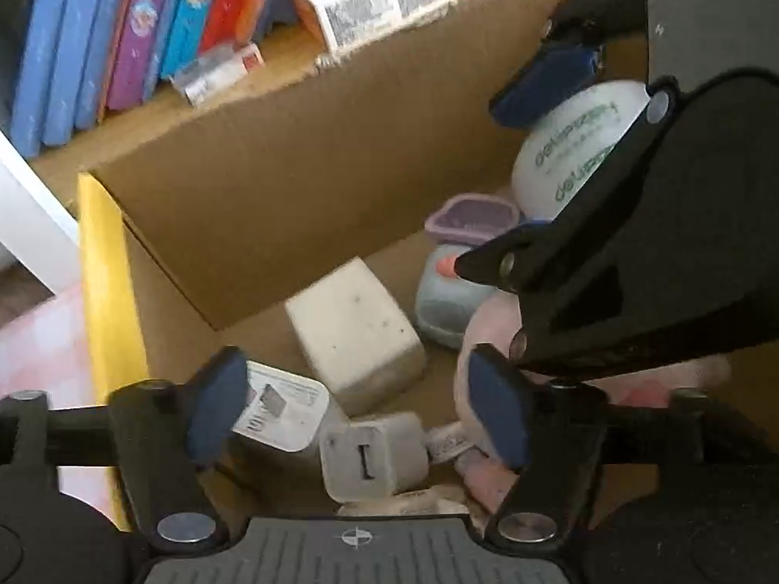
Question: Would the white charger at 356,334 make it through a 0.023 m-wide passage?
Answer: No.

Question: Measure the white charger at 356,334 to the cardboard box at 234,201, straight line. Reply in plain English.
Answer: The straight-line distance between the white charger at 356,334 and the cardboard box at 234,201 is 0.072 m.

